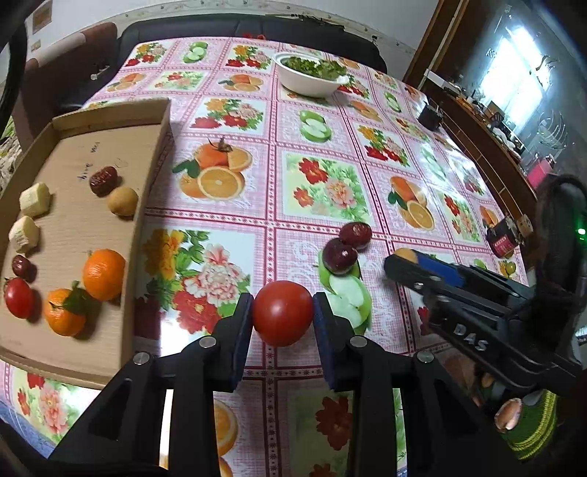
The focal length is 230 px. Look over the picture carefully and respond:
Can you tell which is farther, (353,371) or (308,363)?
(308,363)

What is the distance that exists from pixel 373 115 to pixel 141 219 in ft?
1.477

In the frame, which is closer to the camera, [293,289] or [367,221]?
[293,289]

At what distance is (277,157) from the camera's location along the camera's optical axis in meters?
0.248

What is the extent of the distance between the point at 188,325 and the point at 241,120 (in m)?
0.258

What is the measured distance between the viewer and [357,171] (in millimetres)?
269

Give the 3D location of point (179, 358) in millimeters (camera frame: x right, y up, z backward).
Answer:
(-35, -40, -64)

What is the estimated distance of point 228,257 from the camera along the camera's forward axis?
174mm

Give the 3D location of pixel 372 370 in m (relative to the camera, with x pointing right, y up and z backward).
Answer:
(0.029, -0.042, -0.060)

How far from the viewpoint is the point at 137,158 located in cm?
20.0

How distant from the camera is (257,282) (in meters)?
0.168

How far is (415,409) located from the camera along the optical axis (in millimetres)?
47

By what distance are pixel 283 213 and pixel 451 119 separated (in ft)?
4.222

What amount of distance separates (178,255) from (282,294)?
101mm

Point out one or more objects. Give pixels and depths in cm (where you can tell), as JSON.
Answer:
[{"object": "small red jar", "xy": [505, 238]}, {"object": "red tomato", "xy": [282, 313], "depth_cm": 10.2}, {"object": "cardboard tray", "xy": [142, 190], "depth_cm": 14.2}, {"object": "small tomato", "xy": [18, 297]}, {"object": "red date", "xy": [103, 180], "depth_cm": 15.8}, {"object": "tan fruit", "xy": [122, 201], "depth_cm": 15.0}]

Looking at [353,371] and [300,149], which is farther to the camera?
[300,149]

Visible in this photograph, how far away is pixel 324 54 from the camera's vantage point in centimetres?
43.6

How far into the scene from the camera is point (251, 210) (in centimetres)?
20.2
